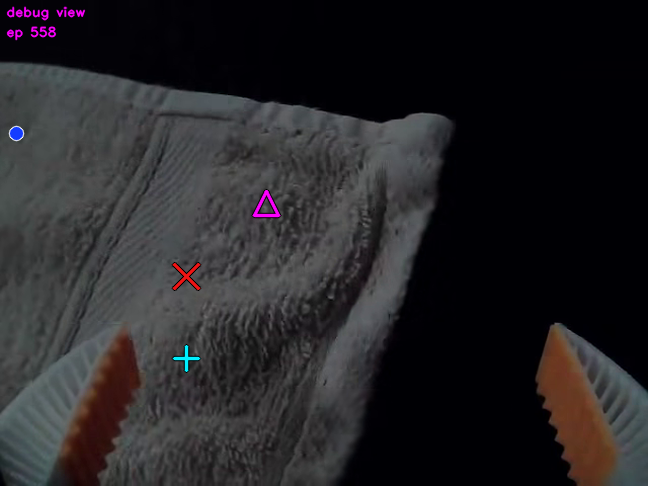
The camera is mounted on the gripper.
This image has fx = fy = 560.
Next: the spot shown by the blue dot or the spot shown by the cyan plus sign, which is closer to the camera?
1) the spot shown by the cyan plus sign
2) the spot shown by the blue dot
1) the spot shown by the cyan plus sign
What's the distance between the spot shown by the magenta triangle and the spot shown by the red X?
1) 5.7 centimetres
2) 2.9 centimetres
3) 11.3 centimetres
2) 2.9 centimetres
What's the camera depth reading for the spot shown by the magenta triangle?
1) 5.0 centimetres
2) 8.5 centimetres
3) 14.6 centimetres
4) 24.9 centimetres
3) 14.6 centimetres
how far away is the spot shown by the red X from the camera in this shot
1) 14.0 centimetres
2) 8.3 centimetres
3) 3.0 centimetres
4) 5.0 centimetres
1) 14.0 centimetres
